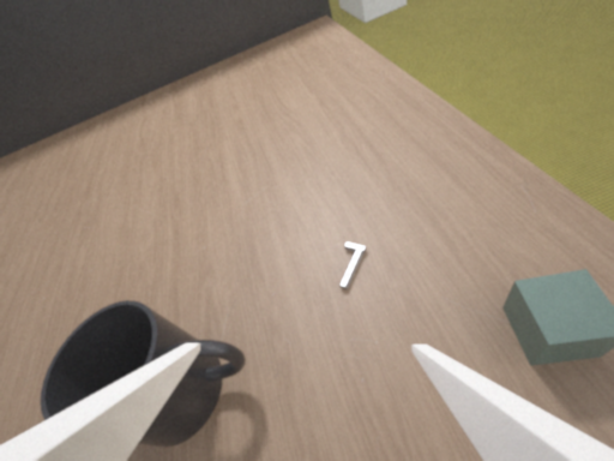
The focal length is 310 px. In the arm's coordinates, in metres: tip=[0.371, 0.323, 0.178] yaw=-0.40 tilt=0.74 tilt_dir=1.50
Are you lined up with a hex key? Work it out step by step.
Hex key: pixel (353, 263)
Where the gripper would land, going straight down: (341, 390)
Gap right in the image ≈ 0.019 m
Gap up in the image ≈ 0.097 m
Image right, in the arm's axes = (cos(yaw), sin(yaw)) = (cos(-0.40), sin(-0.40)) = (0.921, -0.389)
Image up, in the arm's axes = (-sin(yaw), cos(yaw)) = (0.389, 0.921)
Move = gap right * image right + gap up * image up = 0.019 * (0.921, -0.389) + 0.097 * (0.389, 0.921) = (0.055, 0.082) m
Goal = tip + move = (0.371, 0.323) + (0.055, 0.082) = (0.426, 0.405) m
Distance to move = sqrt(0.055^2 + 0.082^2) = 0.099 m
Lined up (within 0.02 m)? 0.099 >= 0.02, so no
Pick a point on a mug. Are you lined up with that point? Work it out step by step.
Mug: pixel (126, 351)
Where the gripper would land, going straight down: (341, 390)
Gap right in the image ≈ -0.159 m
Gap up in the image ≈ 0.028 m
Image right, in the arm's axes = (cos(yaw), sin(yaw)) = (cos(-0.40), sin(-0.40)) = (0.921, -0.389)
Image up, in the arm's axes = (-sin(yaw), cos(yaw)) = (0.389, 0.921)
Move = gap right * image right + gap up * image up = -0.159 * (0.921, -0.389) + 0.028 * (0.389, 0.921) = (-0.136, 0.088) m
Goal = tip + move = (0.371, 0.323) + (-0.136, 0.088) = (0.235, 0.411) m
Distance to move = sqrt((-0.136)^2 + 0.088^2) = 0.162 m
Lined up (within 0.02 m)? 0.162 >= 0.02, so no
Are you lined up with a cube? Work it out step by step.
Cube: pixel (560, 317)
Where the gripper would land, going straight down: (341, 390)
Gap right in the image ≈ 0.132 m
Gap up in the image ≈ 0.021 m
Image right, in the arm's axes = (cos(yaw), sin(yaw)) = (cos(-0.40), sin(-0.40)) = (0.921, -0.389)
Image up, in the arm's axes = (-sin(yaw), cos(yaw)) = (0.389, 0.921)
Move = gap right * image right + gap up * image up = 0.132 * (0.921, -0.389) + 0.021 * (0.389, 0.921) = (0.130, -0.032) m
Goal = tip + move = (0.371, 0.323) + (0.130, -0.032) = (0.501, 0.291) m
Distance to move = sqrt(0.130^2 + (-0.032)^2) = 0.134 m
Lined up (within 0.02 m)? 0.134 >= 0.02, so no
